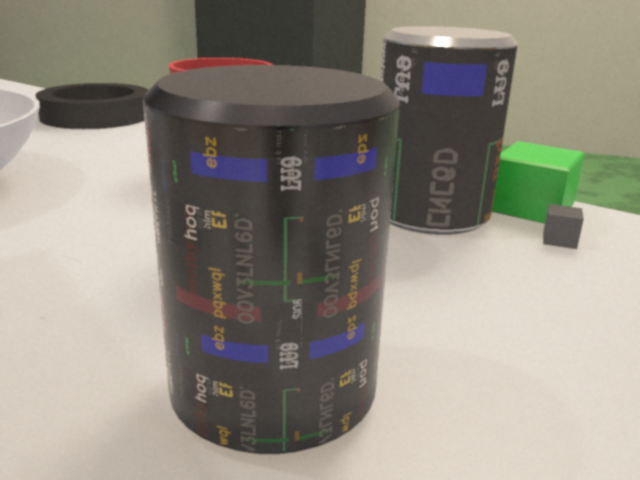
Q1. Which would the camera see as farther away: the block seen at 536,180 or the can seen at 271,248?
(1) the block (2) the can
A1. 1

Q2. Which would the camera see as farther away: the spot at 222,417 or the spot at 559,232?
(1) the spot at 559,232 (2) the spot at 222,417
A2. 1

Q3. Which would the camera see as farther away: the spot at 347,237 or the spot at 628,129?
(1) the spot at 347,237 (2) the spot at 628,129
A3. 2

